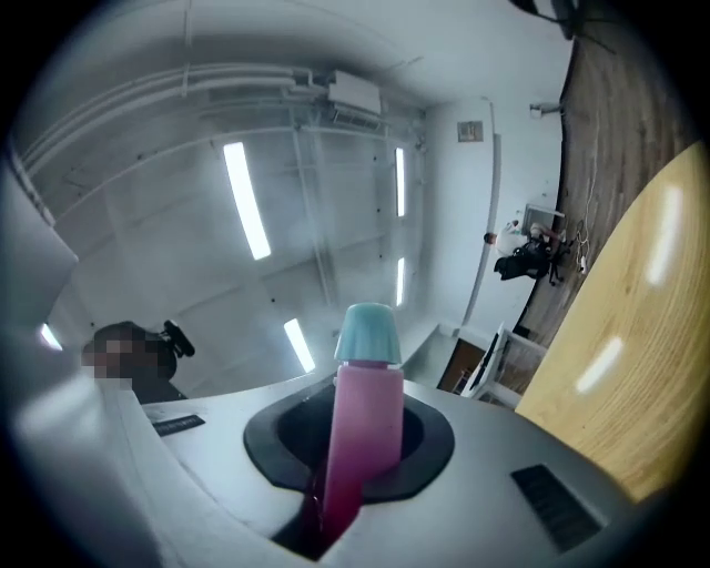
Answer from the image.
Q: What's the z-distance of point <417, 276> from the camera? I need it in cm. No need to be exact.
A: 634 cm
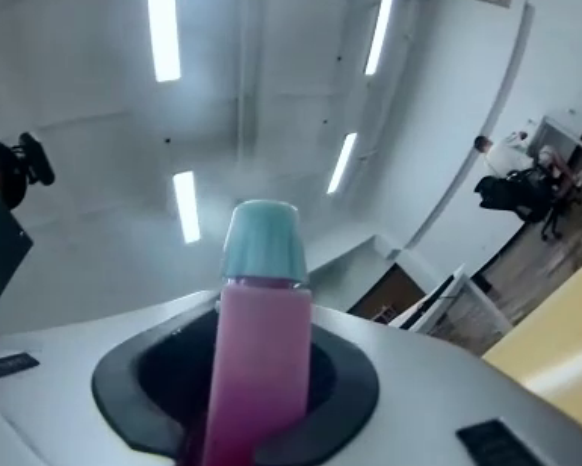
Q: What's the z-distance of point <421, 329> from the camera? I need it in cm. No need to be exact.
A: 114 cm
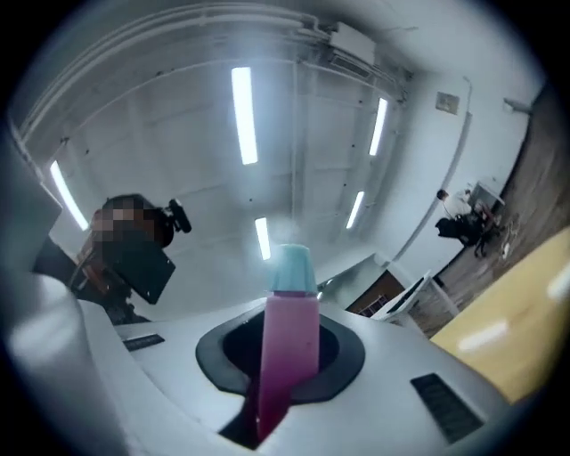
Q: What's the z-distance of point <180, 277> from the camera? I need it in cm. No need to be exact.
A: 424 cm
